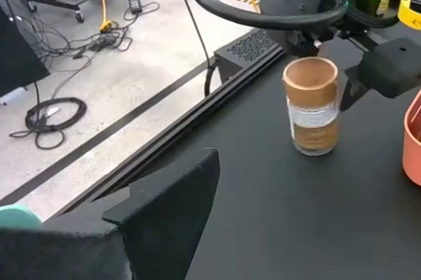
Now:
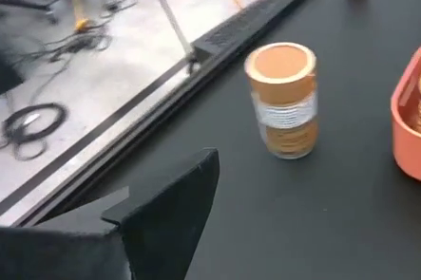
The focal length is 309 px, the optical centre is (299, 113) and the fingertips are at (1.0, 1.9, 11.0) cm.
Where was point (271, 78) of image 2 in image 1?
[300, 85]
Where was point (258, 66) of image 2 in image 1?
[289, 75]
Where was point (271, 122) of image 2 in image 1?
[298, 122]
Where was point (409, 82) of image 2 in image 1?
[420, 102]
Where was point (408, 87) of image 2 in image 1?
[418, 107]
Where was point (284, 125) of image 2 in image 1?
[309, 125]
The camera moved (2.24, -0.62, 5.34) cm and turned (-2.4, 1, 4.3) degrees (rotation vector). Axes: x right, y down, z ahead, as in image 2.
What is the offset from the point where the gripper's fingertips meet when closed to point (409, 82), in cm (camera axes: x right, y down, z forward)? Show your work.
Same point in image 1: (420, 102)
Lens distortion: small
With the camera's turn undone = (420, 102) rotated by (2.4, -1, -4.3) degrees = (413, 80)
Parallax in x = 413 - 409 = 4 px, too small to triangulate
Estimated depth ≈ 30.0 cm
Right of the camera = (x - centre x) · depth / focal length = (409 - 299) · 30.0 / 309 = 10.7 cm
Down from the camera = (y - centre y) · depth / focal length = (82 - 113) · 30.0 / 309 = -3.0 cm
From the fingertips = (right, down, depth) - fingertips = (10.7, -3.0, 30.0) - (1.0, 1.9, 11.0) = (9.7, -4.9, 19.0) cm
Would closing now pinch that exact spot? no
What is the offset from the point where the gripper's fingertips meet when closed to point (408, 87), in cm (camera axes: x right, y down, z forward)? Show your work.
Same point in image 1: (418, 107)
Lens distortion: small
With the camera's turn undone = (418, 107) rotated by (2.4, -1, -4.3) degrees = (411, 85)
Parallax in x = 411 - 408 = 3 px, too small to triangulate
Estimated depth ≈ 30.1 cm
Right of the camera = (x - centre x) · depth / focal length = (408 - 299) · 30.1 / 309 = 10.6 cm
Down from the camera = (y - centre y) · depth / focal length = (87 - 113) · 30.1 / 309 = -2.5 cm
From the fingertips = (right, down, depth) - fingertips = (10.6, -2.5, 30.1) - (1.0, 1.9, 11.0) = (9.6, -4.4, 19.1) cm
Would closing now pinch that exact spot? no
